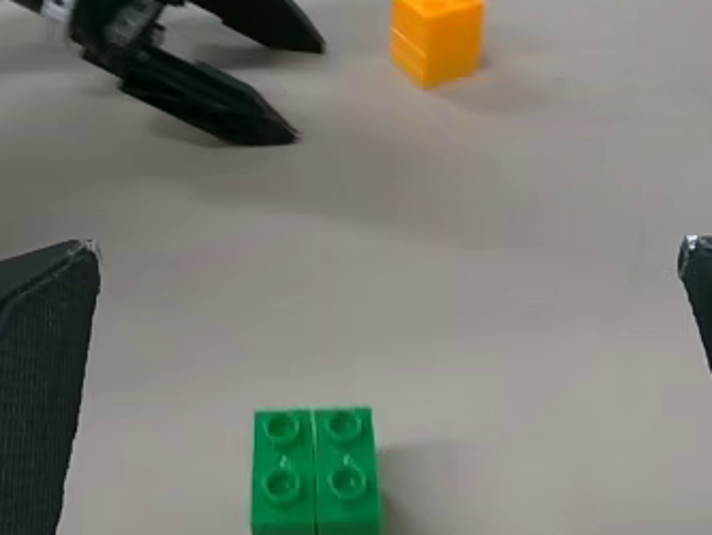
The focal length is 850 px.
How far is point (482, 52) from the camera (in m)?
0.40
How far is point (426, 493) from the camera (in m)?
0.23
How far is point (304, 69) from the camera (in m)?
0.39
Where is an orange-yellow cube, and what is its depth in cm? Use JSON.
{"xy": [437, 13], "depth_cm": 35.4}
